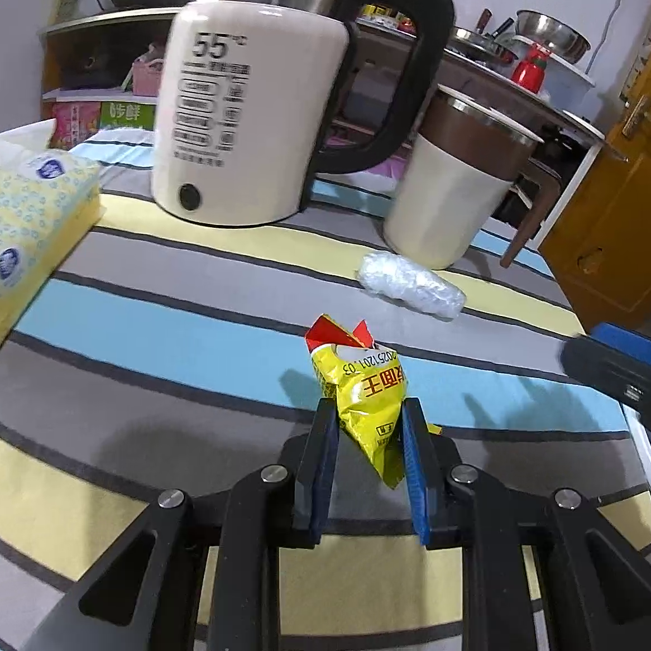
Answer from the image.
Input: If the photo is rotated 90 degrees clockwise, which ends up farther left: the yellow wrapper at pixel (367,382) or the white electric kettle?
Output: The yellow wrapper.
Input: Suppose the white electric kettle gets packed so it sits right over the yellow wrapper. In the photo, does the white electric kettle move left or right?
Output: Right.
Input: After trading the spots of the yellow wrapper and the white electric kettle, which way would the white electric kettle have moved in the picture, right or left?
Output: Right.
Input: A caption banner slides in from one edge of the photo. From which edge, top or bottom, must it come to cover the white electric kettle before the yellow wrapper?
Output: Top.
